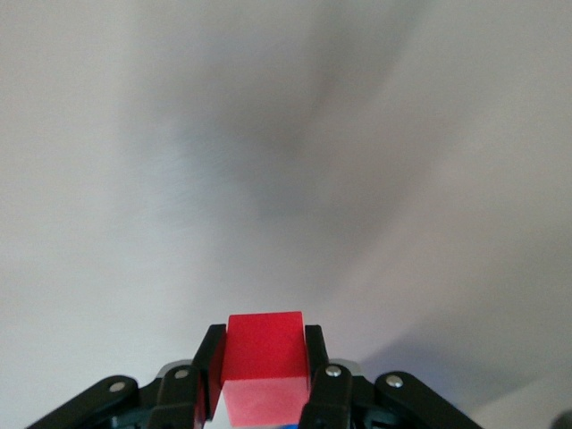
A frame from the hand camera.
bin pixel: Can't see any bin
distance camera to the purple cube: Purple cube not visible
